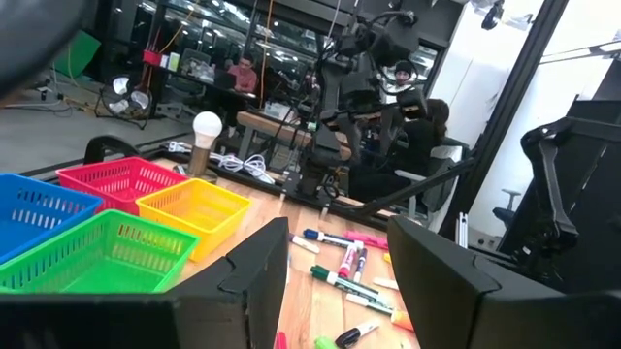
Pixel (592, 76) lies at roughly 3.2 metres from the camera.
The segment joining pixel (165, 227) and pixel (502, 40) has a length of 4.3 metres.
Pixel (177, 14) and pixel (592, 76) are 4.7 metres apart.
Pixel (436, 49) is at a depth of 4.3 metres.
